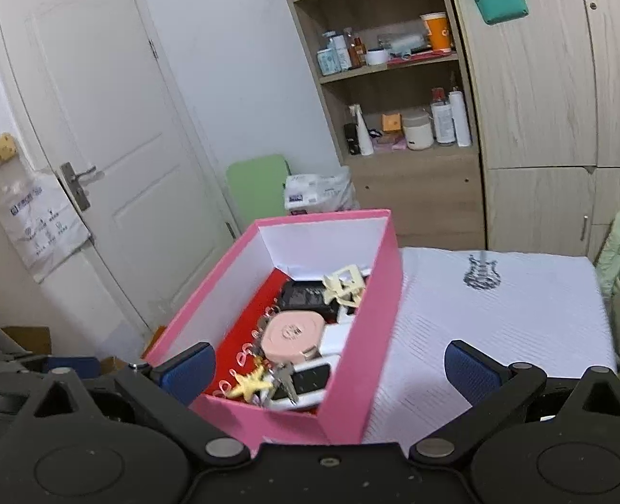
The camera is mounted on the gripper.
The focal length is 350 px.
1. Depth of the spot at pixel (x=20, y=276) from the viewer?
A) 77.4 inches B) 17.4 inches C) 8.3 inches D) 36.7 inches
D
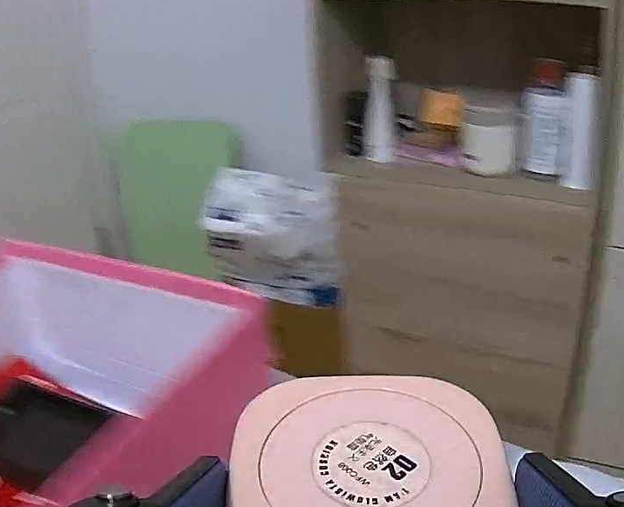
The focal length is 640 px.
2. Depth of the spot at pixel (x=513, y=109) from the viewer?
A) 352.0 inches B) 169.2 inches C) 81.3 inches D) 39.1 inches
D
